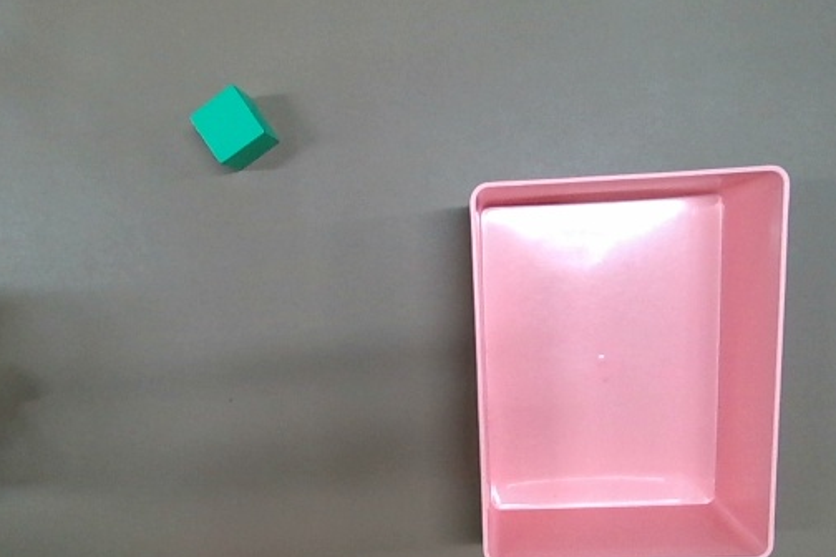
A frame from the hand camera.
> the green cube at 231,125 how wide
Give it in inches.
I'd put it at 2.1 inches.
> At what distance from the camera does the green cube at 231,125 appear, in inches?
Close to 21.8 inches.
